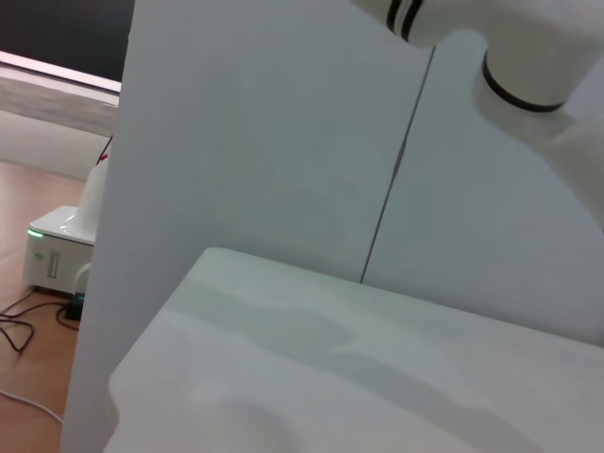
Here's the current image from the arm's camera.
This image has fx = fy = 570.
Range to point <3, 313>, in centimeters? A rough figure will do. 191
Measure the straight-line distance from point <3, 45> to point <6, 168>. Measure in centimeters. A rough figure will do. 208
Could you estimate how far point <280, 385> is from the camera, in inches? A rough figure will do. 19
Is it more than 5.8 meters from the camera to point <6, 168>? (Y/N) N
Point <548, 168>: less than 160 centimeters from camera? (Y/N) Y
